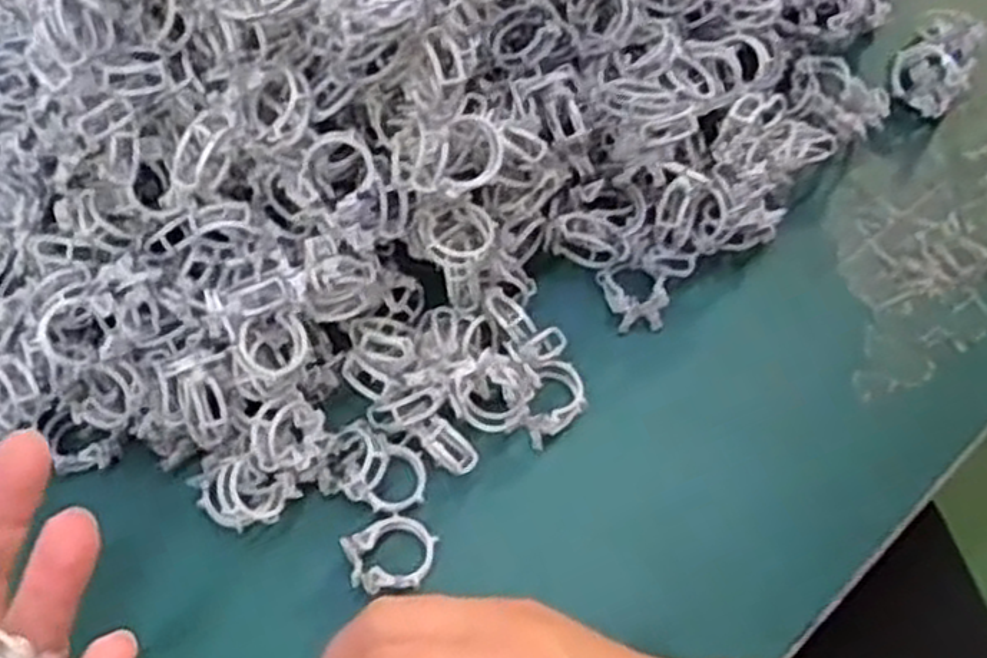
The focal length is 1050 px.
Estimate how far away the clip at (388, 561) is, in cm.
37.1
